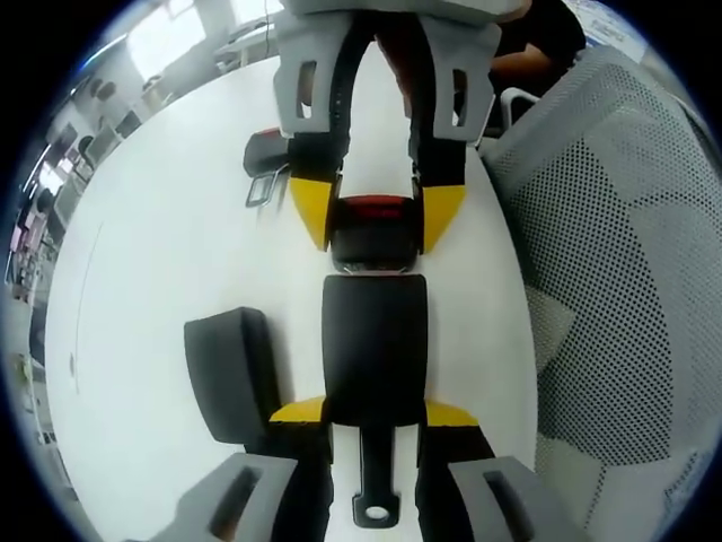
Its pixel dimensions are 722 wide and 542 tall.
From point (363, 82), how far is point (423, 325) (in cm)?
29.5

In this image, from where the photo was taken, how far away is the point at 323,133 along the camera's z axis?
0.292 feet

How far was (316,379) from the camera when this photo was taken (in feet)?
0.406

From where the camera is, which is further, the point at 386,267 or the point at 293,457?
the point at 386,267

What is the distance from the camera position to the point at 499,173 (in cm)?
17.4

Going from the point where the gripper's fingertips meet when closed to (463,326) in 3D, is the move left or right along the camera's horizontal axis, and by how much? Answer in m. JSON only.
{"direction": "right", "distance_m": 0.051}

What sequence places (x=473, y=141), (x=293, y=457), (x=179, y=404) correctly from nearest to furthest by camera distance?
(x=293, y=457) → (x=473, y=141) → (x=179, y=404)

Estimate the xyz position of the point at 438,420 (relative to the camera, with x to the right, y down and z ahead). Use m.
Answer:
(0.027, 0.054, 0.082)

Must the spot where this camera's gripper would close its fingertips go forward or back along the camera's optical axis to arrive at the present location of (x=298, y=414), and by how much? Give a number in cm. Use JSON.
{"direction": "back", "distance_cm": 3.2}

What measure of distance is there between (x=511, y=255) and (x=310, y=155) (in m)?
0.142

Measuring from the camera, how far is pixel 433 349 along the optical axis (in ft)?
0.420

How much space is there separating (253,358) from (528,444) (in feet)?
0.584

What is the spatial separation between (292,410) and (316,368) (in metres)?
0.040

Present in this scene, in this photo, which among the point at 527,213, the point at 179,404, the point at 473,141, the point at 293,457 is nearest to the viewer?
the point at 293,457

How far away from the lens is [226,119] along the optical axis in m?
0.207

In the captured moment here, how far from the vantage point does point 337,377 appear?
0.097m

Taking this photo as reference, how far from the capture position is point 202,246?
0.490ft

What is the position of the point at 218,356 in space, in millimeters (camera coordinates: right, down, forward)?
(-78, 36, 102)

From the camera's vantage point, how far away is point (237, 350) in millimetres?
104

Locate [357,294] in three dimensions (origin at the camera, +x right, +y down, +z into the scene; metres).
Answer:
(-0.006, 0.004, 0.106)

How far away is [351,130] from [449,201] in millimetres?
137

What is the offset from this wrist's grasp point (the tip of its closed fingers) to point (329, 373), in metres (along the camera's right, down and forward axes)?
(-0.021, -0.021, -0.018)

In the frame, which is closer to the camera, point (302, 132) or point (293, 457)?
point (293, 457)

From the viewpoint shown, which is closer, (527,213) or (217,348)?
(217,348)

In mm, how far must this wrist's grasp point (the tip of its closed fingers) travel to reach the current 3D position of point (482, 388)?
63

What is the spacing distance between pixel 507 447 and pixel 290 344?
150 millimetres

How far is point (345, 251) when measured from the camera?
0.128 metres
